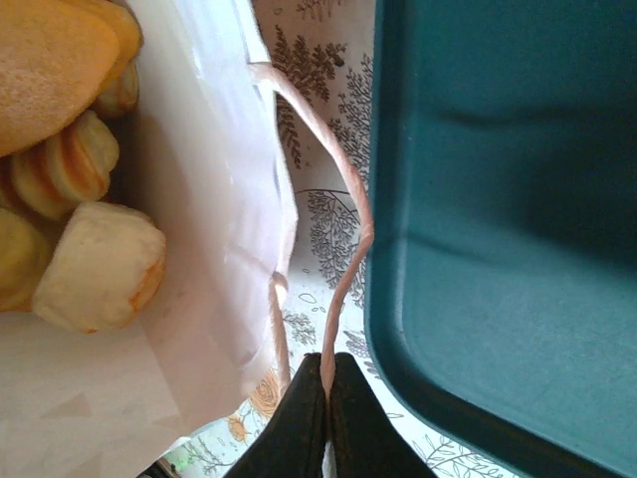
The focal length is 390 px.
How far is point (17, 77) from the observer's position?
0.121m

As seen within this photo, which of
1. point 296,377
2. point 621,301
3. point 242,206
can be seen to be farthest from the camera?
point 242,206

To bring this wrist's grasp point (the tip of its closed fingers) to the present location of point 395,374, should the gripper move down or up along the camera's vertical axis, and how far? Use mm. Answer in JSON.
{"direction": "down", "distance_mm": 20}

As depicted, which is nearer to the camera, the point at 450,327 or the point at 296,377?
the point at 296,377

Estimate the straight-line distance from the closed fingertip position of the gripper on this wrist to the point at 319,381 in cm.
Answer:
1.5

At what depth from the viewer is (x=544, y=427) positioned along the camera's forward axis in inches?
4.92

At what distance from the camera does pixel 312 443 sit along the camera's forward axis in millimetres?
62

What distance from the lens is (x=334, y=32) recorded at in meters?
0.149

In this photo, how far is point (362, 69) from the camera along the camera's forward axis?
14.4cm

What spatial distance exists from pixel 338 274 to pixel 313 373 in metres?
0.093

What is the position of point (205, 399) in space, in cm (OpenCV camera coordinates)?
(-5.0, 6.9, 17.0)

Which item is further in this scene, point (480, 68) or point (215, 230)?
point (215, 230)

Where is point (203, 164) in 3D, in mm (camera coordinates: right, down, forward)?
(-52, -35, 173)

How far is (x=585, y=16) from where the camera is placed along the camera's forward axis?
0.096m

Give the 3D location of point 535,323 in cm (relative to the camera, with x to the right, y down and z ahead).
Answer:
(6.7, 2.5, 11.9)

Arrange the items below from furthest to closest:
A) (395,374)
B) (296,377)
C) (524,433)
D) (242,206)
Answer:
(242,206) → (395,374) → (524,433) → (296,377)

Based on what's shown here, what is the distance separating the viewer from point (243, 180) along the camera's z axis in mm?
170

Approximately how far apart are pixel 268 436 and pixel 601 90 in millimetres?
111

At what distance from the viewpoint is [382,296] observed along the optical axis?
0.150 m

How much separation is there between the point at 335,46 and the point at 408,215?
7.2 cm

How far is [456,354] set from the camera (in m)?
0.140

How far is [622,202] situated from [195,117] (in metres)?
0.151

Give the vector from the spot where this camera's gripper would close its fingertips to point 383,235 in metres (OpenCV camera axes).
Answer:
(0.022, -0.035, 0.048)

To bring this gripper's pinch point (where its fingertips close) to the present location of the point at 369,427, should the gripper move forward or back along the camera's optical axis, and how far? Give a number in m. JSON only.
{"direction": "back", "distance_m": 0.034}

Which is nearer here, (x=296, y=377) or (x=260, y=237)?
(x=296, y=377)

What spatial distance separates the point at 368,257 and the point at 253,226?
0.194ft

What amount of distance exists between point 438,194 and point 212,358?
12.4 cm
